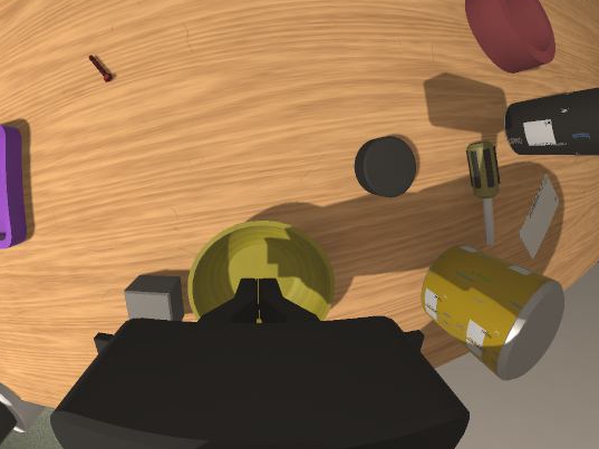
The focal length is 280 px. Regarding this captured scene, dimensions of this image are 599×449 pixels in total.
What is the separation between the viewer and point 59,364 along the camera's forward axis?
0.635 ft

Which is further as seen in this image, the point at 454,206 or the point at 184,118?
the point at 454,206

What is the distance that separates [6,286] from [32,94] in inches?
7.61

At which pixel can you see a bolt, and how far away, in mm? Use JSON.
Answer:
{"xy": [100, 69], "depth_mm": 151}

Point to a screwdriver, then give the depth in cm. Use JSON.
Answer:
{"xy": [484, 181], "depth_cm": 20.3}

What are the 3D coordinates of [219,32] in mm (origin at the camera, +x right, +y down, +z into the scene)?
(-55, -140, 168)

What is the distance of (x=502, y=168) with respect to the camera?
230 millimetres

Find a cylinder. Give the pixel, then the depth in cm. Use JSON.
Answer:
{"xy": [385, 166], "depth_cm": 18.6}

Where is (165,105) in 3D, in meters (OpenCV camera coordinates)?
(-0.093, -0.084, 0.172)

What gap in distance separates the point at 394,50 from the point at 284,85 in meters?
0.098

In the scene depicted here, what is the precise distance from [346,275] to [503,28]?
262mm

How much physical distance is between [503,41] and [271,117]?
0.755ft

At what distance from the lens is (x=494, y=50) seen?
19.4 centimetres

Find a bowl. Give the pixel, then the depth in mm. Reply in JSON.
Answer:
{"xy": [261, 260], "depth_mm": 201}

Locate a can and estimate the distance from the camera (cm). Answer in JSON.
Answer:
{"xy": [493, 308], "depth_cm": 15.0}

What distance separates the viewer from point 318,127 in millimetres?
194

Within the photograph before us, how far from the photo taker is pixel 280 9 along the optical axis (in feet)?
0.562

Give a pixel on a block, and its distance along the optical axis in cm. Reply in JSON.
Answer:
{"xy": [155, 298], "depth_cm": 16.4}

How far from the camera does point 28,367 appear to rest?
18.7cm

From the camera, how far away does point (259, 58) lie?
177 mm

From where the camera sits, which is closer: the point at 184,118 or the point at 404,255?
the point at 184,118

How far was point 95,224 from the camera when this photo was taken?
17.8 cm
